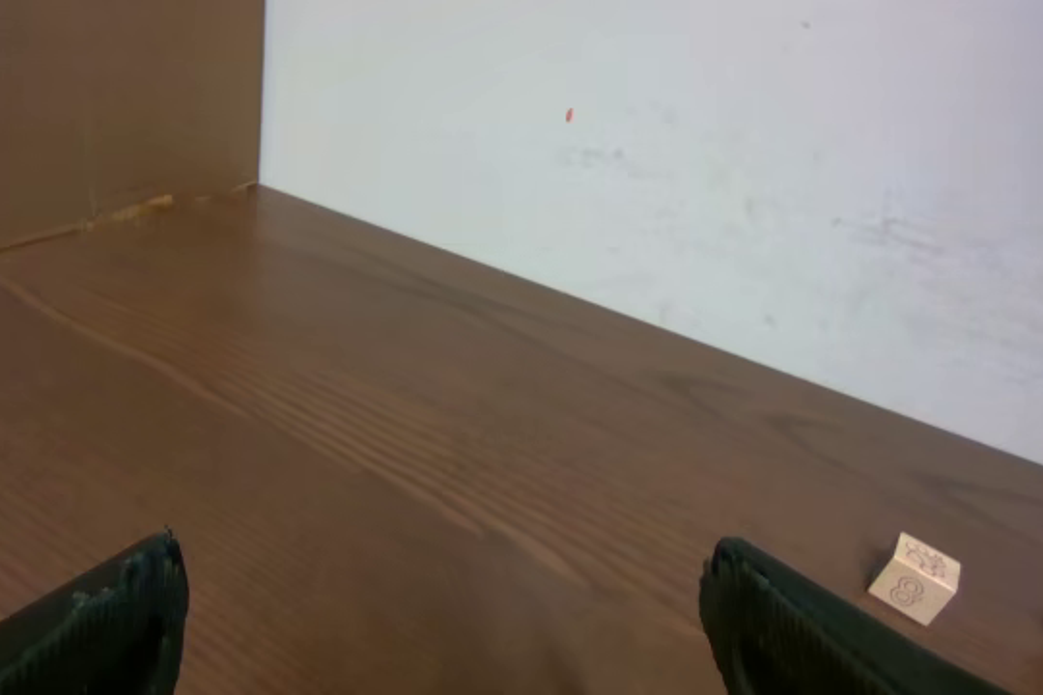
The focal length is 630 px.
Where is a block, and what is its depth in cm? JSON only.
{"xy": [916, 582], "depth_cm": 33.1}
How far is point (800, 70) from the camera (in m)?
0.485
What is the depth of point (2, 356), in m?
0.397
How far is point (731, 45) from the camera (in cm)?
50.0
